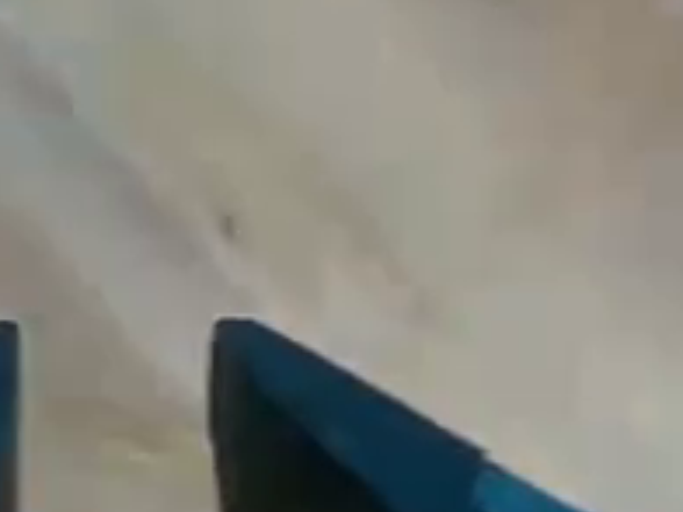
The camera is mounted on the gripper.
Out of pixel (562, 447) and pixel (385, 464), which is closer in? Pixel (385, 464)
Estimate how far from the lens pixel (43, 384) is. Around 20.4 centimetres
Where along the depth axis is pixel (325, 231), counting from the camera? Around 20.7 centimetres
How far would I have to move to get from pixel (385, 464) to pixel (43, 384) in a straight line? Around 13.8 centimetres
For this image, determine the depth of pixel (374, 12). Around 20.2 centimetres
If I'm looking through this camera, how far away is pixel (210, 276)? Around 20.5 centimetres
